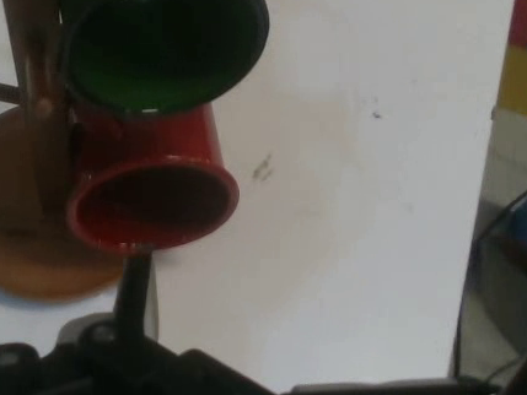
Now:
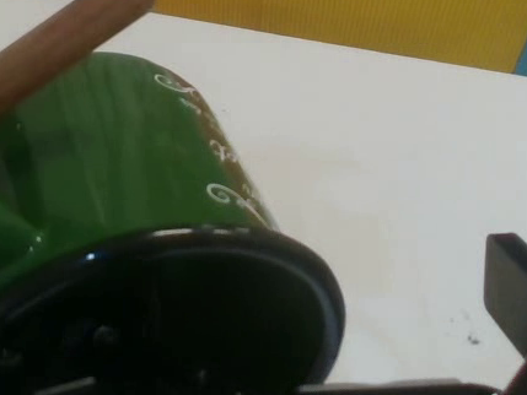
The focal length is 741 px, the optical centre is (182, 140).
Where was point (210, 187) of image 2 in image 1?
out of view
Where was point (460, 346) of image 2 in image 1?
[366, 119]
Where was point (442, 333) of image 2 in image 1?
[356, 109]
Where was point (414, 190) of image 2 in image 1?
[359, 10]
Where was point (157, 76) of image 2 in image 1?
out of view
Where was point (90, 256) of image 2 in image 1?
out of view
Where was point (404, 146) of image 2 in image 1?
out of view
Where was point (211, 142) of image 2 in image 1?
out of view
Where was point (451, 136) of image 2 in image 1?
out of view
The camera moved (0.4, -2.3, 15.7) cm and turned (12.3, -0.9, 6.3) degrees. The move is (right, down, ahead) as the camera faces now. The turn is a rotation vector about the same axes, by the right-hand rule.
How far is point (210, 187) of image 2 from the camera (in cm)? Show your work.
Match in image 1: out of view, so can't triangulate
Depth ≈ 15.7 cm
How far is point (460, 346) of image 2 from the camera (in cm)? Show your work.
Match in image 1: (366, 119)
Lens distortion: small
With the camera's turn undone = (366, 119) rotated by (-12.3, 0.9, -6.3) degrees = (387, 258)
Disparity in y = 258 − 346 = -88 px
Pixels from centre = 258 − 140 = 118 px
Depth = (focal length × move down − pixels from centre × move ahead) / disparity = (741 × (-2.3) − 118 × 15.7) / (-88) = (-1704.3 − 1852.6) / (-88) = -3556.9 / (-88) = 40.4 cm
